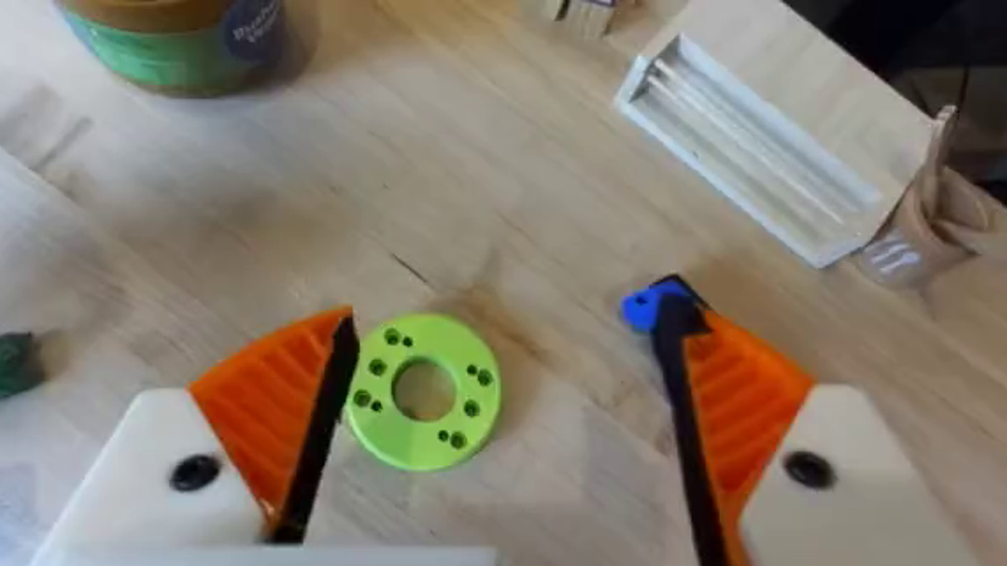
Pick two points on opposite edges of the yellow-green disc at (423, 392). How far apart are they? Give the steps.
Real size ≈ 9.0 cm
Edge pixels: (423, 314), (423, 469)
Size in pixels = 469 - 314 = 155 px
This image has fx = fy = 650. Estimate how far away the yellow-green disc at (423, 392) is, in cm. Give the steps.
Distance from the camera = focal length · real size / size in pixels = 650 · 9.0 / 155 = 37.7 cm
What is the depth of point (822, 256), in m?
0.448
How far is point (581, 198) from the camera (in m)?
0.451
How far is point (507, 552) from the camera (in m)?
0.363
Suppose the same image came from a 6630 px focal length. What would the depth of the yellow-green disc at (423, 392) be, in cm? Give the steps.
Distance from the camera = focal length · real size / size in pixels = 6630 · 9.0 / 155 = 385.0 cm
